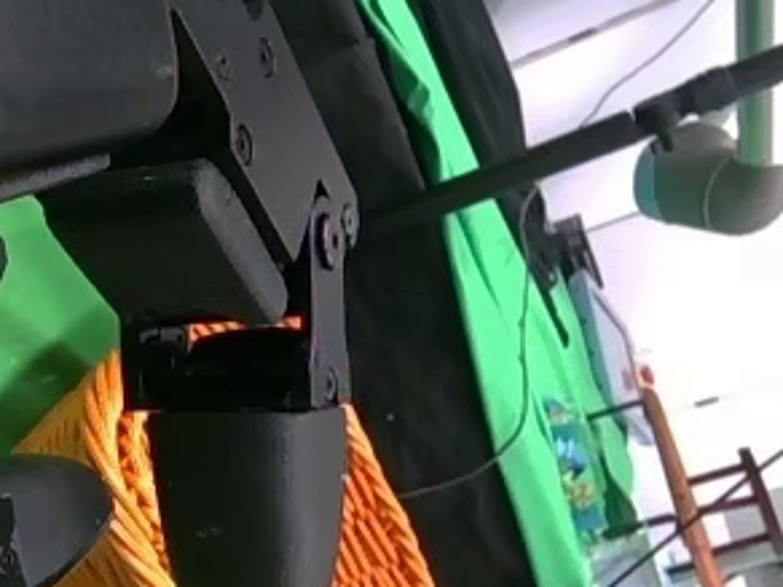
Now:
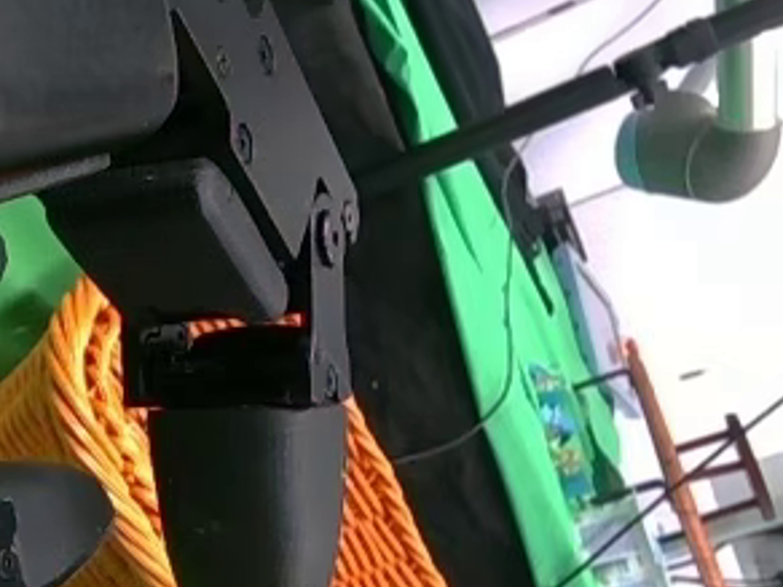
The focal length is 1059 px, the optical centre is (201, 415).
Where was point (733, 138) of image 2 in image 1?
[752, 171]
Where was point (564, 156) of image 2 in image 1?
[582, 189]
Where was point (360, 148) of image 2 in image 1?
[380, 185]
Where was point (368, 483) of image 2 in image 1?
[384, 533]
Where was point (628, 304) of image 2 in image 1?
[643, 334]
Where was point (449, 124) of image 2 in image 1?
[470, 162]
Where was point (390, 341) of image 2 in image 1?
[406, 374]
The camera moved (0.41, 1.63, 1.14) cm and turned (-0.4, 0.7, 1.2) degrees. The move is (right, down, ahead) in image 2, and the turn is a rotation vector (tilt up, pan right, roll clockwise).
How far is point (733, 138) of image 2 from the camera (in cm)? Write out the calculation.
Same point in image 1: (752, 171)
Lens distortion: too large to triangulate
Depth ≈ 128.7 cm
